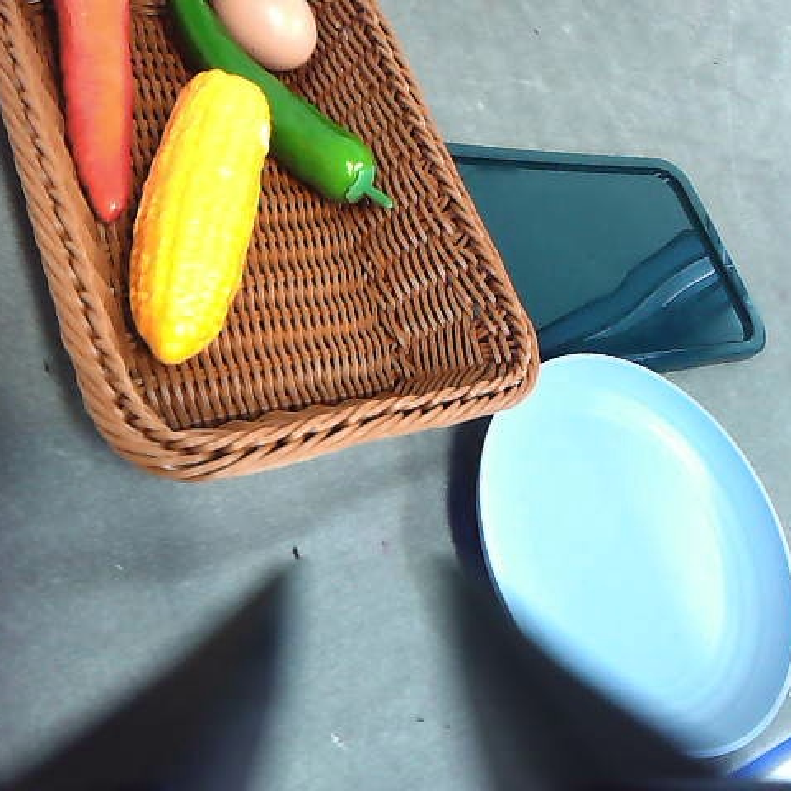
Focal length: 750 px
Question: Move the jaws to point at the green pepper: how far each way? Round it.
Answer: Shift it 4 centimetres left and 7 centimetres up.

Question: Teleop check — nudging the hand 20 centimetres forward, would it still be short of the tray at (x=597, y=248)? Return a boolean.
Answer: True

Question: How far should the hand move laterally to line up with the plate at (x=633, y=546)? Round it.
Answer: Should be 14 centimetres right.

Question: Gripper needs to go left or right to reach the tray?
Answer: Right!

Question: Does the ray from the fingers go within 5 centimetres of the brown woven wicker basket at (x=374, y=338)? Return a boolean.
Answer: True

Question: depth of the green pepper
Round it.
Answer: It's about 37 centimetres away.

